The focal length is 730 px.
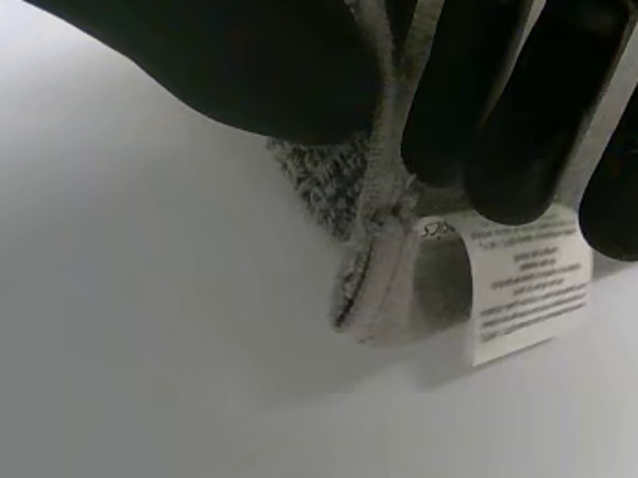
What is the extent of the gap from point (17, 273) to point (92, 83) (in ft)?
0.293

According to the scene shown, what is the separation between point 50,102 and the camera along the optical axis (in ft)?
1.095

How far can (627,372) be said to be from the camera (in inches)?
14.30

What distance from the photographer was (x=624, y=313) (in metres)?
0.367

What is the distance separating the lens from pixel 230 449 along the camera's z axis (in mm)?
325

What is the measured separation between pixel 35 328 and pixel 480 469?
0.690 feet

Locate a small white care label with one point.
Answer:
[528,284]

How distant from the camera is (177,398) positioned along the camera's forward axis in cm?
32.5

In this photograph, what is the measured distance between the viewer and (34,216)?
0.326 metres

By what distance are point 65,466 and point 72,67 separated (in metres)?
0.173

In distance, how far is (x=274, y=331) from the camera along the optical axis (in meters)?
0.336

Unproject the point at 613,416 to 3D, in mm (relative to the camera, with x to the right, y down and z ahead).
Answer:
(152, 92, 358)

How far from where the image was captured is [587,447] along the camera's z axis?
0.354m

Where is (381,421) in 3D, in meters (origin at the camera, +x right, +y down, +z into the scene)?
(0.030, 0.086, 0.338)

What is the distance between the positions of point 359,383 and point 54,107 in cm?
18.4
